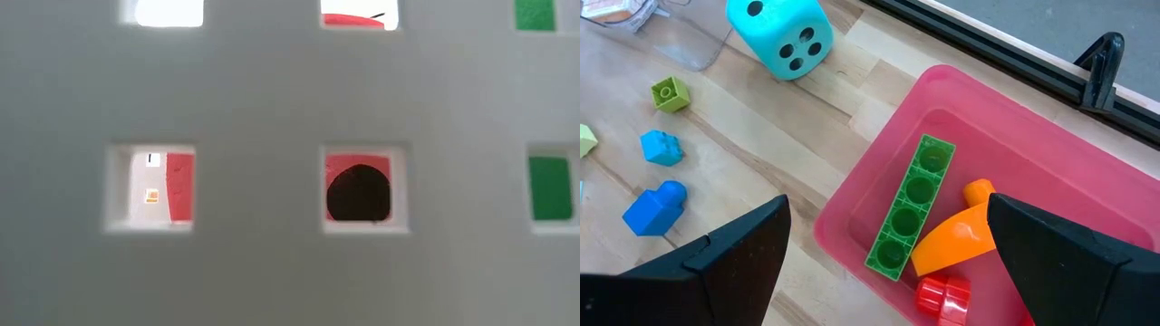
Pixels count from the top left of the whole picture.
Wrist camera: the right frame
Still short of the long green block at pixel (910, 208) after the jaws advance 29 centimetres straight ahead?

no

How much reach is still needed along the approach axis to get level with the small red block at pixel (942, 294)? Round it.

Still 3 inches.

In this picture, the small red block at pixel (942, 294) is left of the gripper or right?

The small red block at pixel (942, 294)? right.

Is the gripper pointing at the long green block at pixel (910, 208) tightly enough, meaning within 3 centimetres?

no

